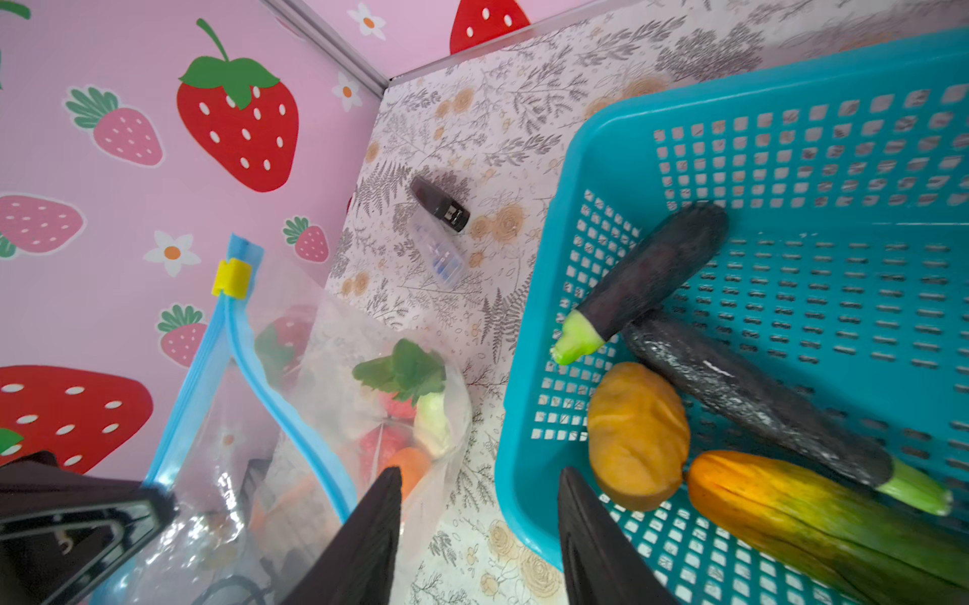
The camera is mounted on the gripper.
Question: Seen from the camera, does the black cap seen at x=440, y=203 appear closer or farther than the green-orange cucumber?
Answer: farther

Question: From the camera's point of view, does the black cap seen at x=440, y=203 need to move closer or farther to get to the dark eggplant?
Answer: closer

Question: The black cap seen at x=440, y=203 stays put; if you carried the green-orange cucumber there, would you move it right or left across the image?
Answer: left

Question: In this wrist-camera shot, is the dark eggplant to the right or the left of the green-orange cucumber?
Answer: left

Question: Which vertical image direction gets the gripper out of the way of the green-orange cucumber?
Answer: up

